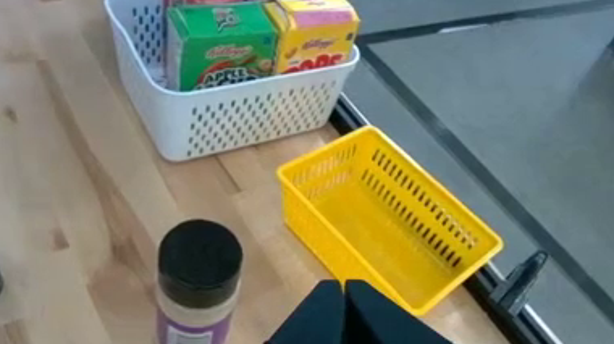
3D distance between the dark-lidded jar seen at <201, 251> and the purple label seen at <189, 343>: 7 cm
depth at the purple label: 32 cm
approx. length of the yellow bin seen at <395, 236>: 16 cm
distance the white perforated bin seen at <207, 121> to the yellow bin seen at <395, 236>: 18 cm
